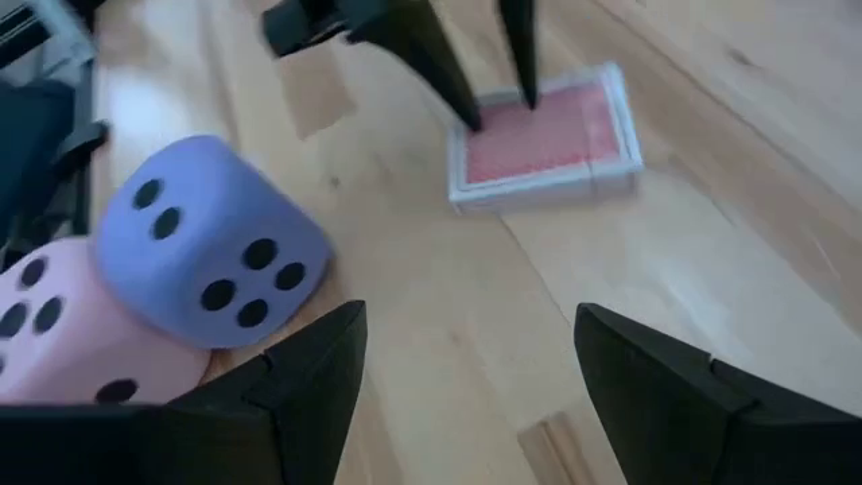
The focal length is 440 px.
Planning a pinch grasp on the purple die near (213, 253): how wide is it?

10.1 cm

